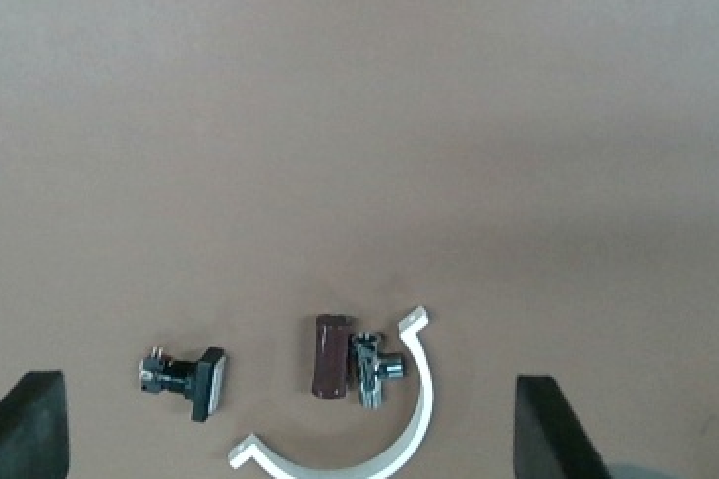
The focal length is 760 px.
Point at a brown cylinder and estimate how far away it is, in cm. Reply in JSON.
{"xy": [334, 328], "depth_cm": 59.9}
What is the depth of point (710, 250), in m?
0.635
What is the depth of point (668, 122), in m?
0.622
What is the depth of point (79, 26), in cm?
59.0
